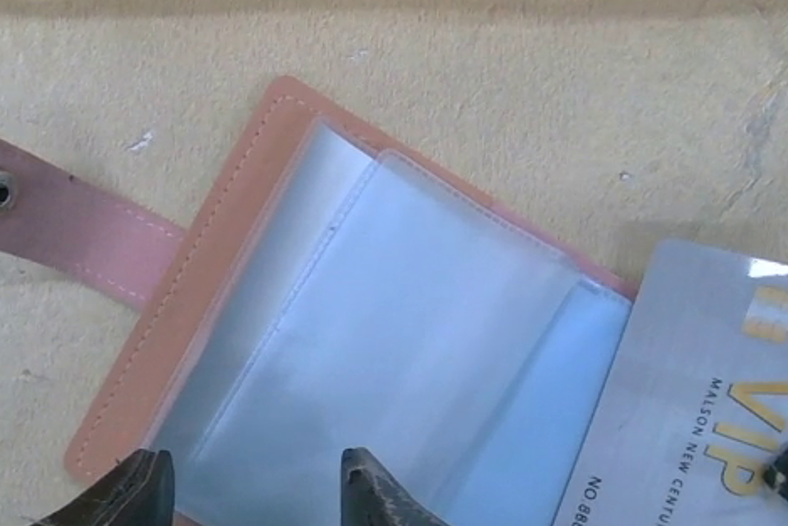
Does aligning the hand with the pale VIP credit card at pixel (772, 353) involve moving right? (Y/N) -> Y
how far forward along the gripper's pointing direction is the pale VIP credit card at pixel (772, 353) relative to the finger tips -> about 1.1 inches
